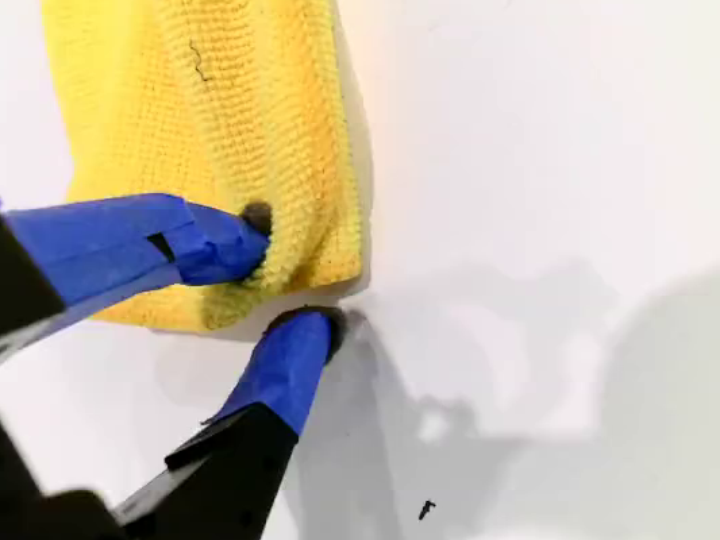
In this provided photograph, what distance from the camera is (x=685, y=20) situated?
117mm

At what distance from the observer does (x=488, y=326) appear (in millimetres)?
148

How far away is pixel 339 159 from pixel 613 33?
0.207 feet

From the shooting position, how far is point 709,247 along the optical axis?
0.394ft

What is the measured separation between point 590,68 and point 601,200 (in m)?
0.028

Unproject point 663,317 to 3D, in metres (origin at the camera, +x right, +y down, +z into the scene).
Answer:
(0.063, 0.010, 0.127)

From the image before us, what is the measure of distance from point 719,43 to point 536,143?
39 millimetres

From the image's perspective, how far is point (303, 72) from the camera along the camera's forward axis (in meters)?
0.134

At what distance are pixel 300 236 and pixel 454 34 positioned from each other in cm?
6.0

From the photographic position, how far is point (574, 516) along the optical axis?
144 millimetres

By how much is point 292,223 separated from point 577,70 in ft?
0.227

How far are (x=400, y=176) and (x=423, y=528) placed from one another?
93 millimetres

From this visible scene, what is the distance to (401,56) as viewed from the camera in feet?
0.486

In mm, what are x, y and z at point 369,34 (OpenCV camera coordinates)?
(2, -59, 151)

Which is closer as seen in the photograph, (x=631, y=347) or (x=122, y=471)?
(x=631, y=347)

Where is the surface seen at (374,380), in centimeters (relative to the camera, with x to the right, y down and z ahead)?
(0.4, 3.0, 16.5)

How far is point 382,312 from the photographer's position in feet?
0.527

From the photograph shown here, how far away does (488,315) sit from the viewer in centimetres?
14.7

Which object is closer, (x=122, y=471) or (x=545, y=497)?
(x=545, y=497)

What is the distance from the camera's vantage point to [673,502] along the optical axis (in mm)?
131

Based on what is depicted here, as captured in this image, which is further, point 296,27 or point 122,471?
point 122,471
